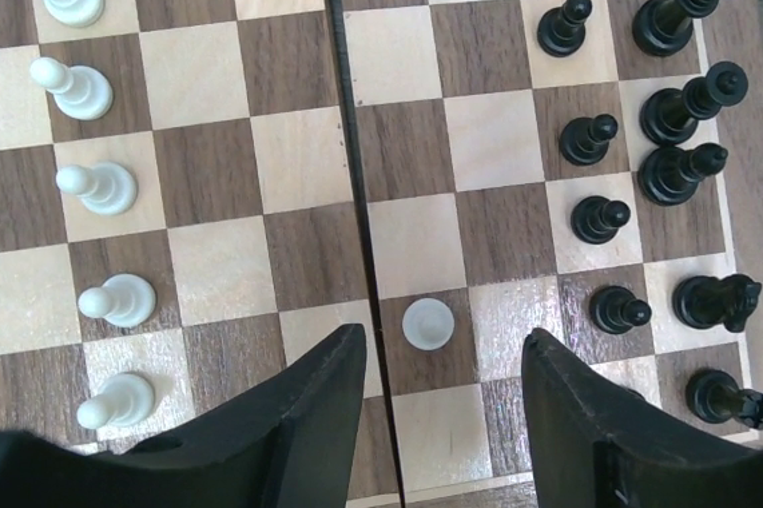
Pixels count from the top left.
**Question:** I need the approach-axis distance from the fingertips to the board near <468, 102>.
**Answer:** 7.9 cm

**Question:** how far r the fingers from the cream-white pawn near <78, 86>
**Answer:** 12.7 cm

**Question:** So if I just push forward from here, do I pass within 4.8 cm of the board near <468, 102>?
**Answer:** yes

